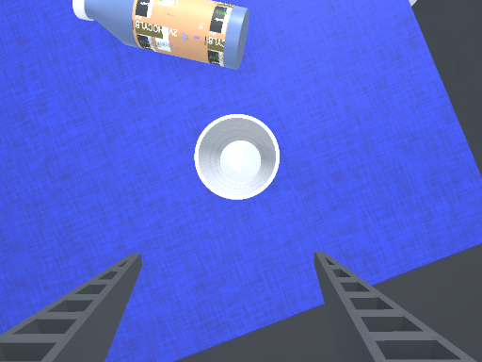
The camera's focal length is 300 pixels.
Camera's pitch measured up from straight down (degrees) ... 3
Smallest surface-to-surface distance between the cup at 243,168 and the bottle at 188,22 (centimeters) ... 7
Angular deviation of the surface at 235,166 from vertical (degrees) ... 90
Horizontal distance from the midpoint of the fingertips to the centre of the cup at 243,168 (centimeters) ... 6
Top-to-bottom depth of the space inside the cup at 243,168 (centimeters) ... 8
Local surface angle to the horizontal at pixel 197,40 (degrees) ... 40
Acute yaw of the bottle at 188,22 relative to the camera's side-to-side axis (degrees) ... 13
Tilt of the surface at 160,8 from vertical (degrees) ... 88
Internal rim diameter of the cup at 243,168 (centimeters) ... 8
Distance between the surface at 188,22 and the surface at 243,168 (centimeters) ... 18
